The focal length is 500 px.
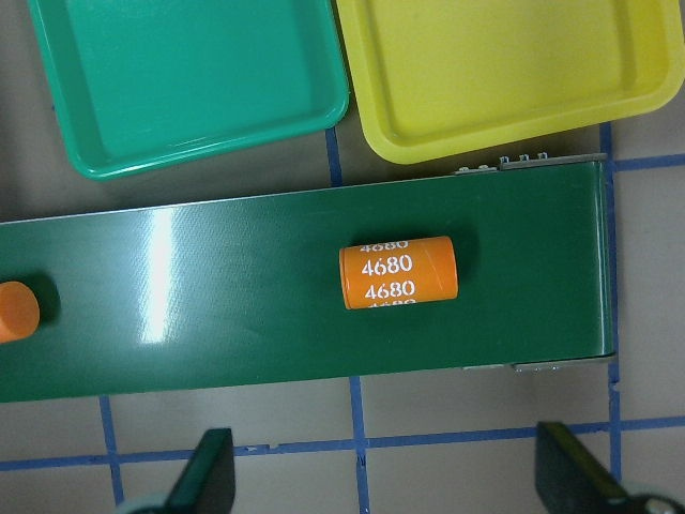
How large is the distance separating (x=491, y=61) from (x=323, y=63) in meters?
0.144

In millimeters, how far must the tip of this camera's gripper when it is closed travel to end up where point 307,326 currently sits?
237

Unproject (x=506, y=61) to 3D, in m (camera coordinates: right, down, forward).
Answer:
(0.139, -0.167, 0.425)

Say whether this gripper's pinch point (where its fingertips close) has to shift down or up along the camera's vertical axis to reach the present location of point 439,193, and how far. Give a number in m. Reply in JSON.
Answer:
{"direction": "up", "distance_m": 0.106}

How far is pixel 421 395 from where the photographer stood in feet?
1.533

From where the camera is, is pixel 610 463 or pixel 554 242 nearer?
pixel 554 242

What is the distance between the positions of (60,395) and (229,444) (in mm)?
343

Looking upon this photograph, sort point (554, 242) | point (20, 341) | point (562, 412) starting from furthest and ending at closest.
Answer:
point (562, 412), point (20, 341), point (554, 242)

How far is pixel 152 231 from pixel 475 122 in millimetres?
285

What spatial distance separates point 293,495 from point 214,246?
26.5cm

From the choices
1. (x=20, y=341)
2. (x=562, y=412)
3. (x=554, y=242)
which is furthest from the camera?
(x=562, y=412)

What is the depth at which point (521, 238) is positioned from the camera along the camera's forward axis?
377mm

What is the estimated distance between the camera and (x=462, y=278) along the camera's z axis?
384 mm

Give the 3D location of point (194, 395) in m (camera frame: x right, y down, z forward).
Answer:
(-0.145, 0.134, 0.480)

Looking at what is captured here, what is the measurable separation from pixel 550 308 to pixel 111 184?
39.5 cm

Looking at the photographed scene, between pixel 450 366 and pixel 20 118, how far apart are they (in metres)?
0.442

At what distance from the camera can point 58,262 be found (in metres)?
0.401

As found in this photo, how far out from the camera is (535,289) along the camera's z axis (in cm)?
38.1

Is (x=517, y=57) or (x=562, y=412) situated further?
(x=562, y=412)

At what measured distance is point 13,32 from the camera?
0.447 metres

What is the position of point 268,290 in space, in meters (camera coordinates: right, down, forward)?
(-0.060, 0.026, 0.393)

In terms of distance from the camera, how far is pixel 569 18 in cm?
41.8

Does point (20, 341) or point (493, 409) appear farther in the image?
point (493, 409)

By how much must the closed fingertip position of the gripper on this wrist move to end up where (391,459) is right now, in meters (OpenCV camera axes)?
(0.033, 0.137, 0.317)

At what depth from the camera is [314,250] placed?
388 millimetres

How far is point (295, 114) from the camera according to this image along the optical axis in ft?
1.442

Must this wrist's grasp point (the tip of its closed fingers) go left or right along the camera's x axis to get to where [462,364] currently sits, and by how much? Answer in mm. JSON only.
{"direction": "right", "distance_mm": 81}
